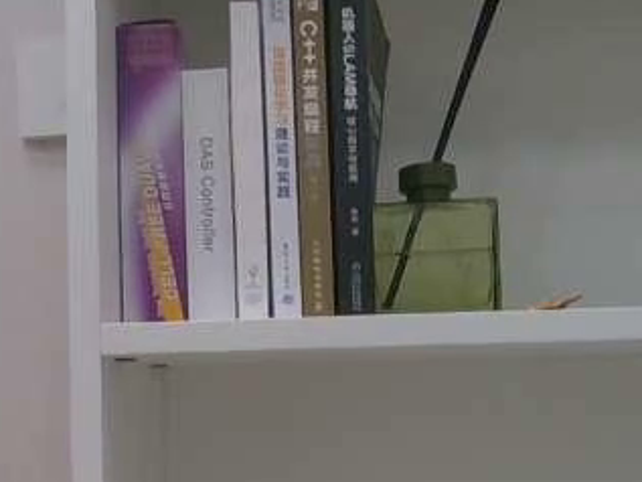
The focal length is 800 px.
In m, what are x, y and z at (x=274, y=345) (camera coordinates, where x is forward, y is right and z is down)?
(0.442, -0.027, 0.059)

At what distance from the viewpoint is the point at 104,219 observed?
1.535ft

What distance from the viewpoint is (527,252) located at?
70.7 cm

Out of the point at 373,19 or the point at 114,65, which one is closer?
the point at 114,65

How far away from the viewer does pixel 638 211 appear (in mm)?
718

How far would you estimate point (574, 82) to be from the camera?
0.734 metres

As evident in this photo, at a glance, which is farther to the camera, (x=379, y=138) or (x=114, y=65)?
(x=379, y=138)

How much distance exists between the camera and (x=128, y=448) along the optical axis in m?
0.497

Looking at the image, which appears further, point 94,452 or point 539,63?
point 539,63

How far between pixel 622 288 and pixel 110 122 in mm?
452

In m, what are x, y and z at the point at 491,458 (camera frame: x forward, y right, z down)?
(0.672, 0.142, 0.184)

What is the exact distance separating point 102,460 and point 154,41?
273mm

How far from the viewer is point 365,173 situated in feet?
1.704

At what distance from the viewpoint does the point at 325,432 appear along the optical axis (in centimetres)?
66.7

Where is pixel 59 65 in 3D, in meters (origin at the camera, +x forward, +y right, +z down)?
(0.721, -0.236, -0.157)

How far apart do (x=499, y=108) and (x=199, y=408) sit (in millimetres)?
365

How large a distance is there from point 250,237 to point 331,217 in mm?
52

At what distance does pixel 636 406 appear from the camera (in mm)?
686

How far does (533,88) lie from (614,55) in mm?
74

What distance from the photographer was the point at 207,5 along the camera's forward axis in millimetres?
727

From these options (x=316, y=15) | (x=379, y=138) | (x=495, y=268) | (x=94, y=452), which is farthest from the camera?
(x=379, y=138)

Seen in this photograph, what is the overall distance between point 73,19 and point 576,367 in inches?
18.93

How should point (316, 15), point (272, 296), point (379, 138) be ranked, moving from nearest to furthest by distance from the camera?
1. point (272, 296)
2. point (316, 15)
3. point (379, 138)
